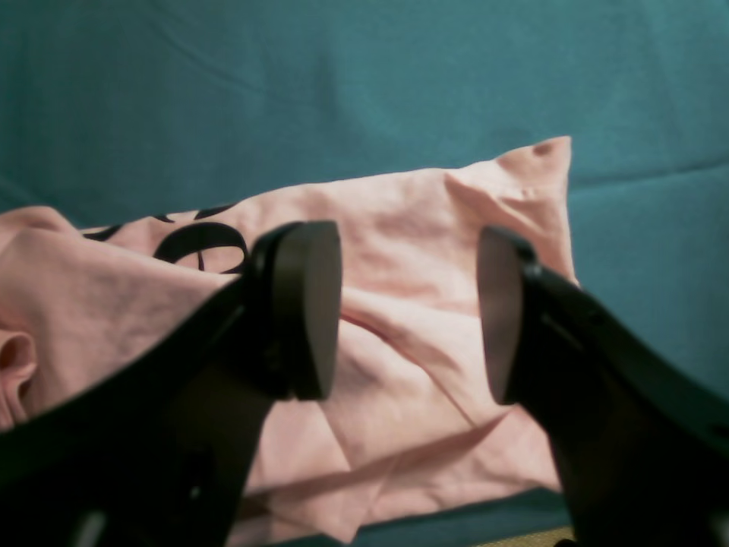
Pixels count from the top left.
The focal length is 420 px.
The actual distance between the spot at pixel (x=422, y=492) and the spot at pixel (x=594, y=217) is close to 17 cm.
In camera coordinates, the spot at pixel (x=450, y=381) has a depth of 18 cm.
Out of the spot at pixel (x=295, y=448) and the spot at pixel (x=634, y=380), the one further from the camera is the spot at pixel (x=295, y=448).
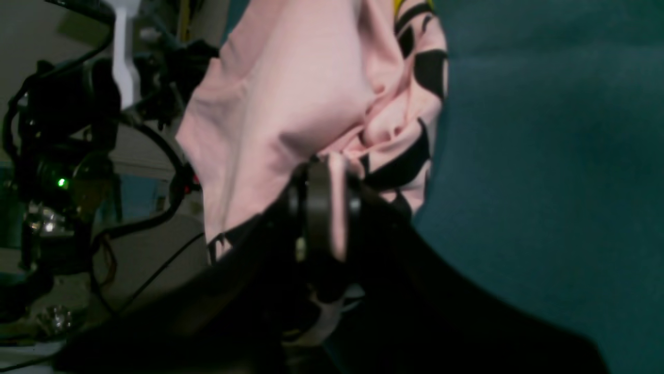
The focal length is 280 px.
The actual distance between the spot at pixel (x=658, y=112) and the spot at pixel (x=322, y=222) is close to 9 cm.
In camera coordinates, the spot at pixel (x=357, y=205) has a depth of 9 cm.
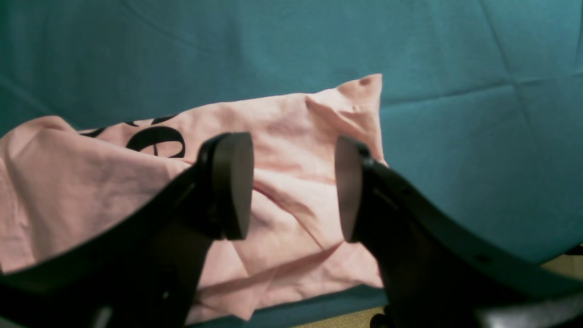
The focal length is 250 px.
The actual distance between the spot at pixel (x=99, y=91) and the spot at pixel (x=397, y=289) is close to 27 cm.
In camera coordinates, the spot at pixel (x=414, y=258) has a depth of 7 cm.
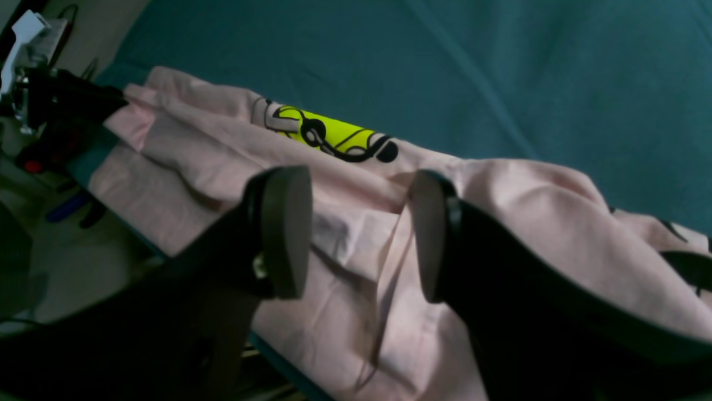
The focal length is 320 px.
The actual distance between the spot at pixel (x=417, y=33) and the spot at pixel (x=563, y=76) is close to 11 cm.
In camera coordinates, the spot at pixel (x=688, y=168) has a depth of 16 cm.
